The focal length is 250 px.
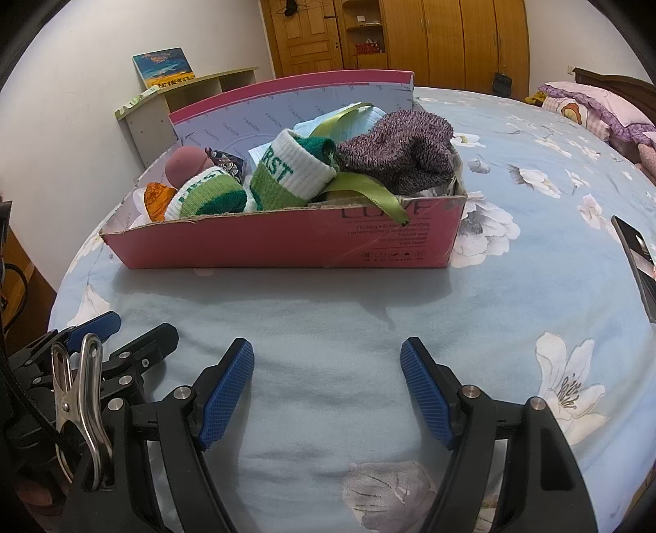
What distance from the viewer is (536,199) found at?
6.32 inches

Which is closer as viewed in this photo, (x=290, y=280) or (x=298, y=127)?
(x=290, y=280)

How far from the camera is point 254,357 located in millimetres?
119

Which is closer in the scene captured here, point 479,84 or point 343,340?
point 343,340

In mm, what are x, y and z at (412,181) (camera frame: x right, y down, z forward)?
(49, -55, 136)

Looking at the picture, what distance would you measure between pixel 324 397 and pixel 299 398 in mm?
12

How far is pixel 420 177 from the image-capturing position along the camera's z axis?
0.435 feet

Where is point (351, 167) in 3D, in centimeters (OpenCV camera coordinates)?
(1.4, -6.6, 14.4)

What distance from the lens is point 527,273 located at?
0.120 m

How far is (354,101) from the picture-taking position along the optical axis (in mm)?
202

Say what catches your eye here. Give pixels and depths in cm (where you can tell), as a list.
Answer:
- metal clip (82, 393)
- dusty-pink ball (187, 163): 15.9 cm
- dark phone (637, 262)
- green ribbon (369, 190): 11.3 cm
- pink cardboard box (286, 242): 13.5 cm

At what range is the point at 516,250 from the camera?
5.18 inches

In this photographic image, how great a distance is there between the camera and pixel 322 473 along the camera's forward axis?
0.081m

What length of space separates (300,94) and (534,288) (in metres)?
0.254

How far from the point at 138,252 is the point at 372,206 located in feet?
0.589

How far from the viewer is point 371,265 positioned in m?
0.145

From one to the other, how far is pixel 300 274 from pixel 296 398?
0.074 meters
